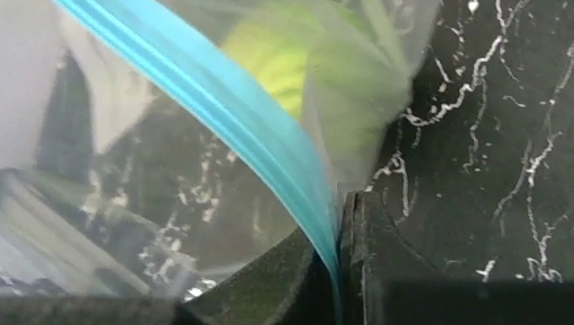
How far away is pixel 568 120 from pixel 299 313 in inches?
10.70

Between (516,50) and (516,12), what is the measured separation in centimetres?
2.3

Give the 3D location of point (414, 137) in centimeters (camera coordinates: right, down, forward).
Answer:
(8.2, -1.6, 36.0)

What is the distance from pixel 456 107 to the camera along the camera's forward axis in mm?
342

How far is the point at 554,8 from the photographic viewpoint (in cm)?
30.6

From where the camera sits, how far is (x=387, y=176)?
0.372 metres

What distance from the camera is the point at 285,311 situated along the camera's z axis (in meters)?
0.072

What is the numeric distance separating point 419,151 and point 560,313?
0.333m

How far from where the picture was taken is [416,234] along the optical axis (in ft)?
1.167

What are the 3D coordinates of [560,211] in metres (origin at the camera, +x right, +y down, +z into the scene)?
(0.151, 0.027, 0.298)

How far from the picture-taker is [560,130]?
0.300 m

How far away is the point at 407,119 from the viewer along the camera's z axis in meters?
0.364

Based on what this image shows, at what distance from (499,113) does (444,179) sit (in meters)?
0.053

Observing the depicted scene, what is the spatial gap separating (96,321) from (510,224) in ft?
1.034

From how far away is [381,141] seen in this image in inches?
14.81

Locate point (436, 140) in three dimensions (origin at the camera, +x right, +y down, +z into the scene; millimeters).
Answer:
(94, -14, 350)

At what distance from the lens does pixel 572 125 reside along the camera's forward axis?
0.296 meters
